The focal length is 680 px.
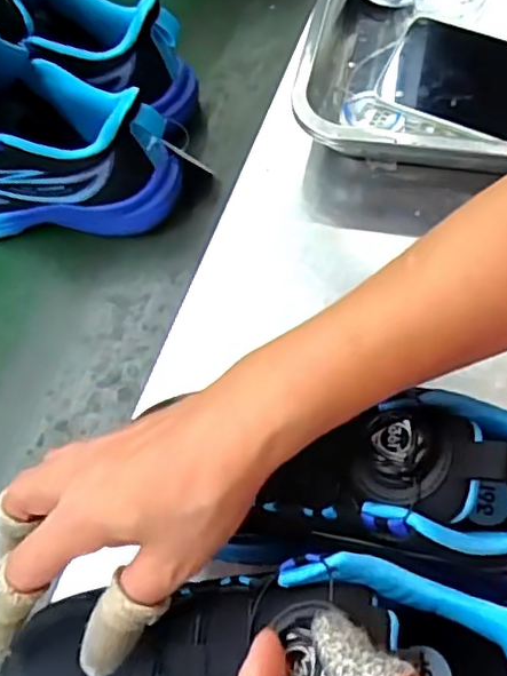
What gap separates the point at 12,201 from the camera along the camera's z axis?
499 millimetres

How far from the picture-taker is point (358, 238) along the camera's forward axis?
476 mm

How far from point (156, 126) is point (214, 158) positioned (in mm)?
106

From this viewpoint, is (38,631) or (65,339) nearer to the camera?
(38,631)

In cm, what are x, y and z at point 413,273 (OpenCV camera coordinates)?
(6.2, -2.5, 26.1)

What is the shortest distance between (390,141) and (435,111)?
7.2 centimetres

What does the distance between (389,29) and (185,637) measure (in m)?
0.489

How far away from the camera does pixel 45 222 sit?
520mm

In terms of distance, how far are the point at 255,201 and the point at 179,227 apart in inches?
2.44

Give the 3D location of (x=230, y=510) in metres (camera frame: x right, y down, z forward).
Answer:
(-0.008, 0.064, 0.258)

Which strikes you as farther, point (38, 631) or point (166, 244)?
point (166, 244)

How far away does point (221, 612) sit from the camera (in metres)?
0.292

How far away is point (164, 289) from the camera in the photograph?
0.495 metres

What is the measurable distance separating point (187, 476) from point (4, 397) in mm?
264

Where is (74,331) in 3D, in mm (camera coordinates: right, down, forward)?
(-126, -6, 491)

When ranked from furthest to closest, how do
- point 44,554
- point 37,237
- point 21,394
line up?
1. point 37,237
2. point 21,394
3. point 44,554

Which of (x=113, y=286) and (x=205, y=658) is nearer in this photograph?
(x=205, y=658)

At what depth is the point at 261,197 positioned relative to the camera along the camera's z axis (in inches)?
20.09

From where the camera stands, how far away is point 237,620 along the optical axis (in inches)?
11.27

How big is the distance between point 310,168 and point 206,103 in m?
0.142

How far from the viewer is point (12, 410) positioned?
47.1 cm

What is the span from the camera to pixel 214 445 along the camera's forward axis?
25.6cm

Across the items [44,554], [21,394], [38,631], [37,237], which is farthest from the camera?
[37,237]
